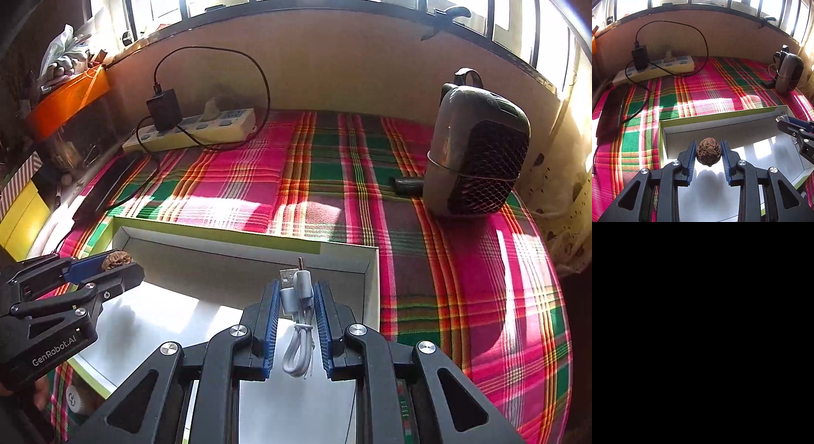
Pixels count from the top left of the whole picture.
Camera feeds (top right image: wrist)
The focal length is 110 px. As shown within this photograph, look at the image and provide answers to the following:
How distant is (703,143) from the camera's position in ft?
0.354

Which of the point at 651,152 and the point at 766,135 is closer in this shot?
the point at 651,152

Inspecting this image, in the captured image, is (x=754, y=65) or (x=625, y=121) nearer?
(x=625, y=121)

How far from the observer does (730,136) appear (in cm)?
15.9

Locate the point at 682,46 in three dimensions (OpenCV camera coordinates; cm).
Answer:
(-7.5, -23.8, 33.1)

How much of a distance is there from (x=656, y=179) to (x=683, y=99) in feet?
0.543

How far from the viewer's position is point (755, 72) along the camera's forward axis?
330 mm

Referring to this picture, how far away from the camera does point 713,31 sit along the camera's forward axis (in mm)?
304

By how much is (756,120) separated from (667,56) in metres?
0.289

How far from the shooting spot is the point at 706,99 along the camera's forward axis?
0.212m

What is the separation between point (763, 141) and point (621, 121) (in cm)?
26.6

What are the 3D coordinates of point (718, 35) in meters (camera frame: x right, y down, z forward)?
(0.053, -0.287, 0.321)

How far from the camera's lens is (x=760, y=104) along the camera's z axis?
0.712ft

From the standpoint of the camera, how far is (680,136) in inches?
6.05

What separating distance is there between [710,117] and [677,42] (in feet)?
1.061

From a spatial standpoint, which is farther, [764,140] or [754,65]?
[754,65]

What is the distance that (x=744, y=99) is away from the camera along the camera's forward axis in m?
0.222

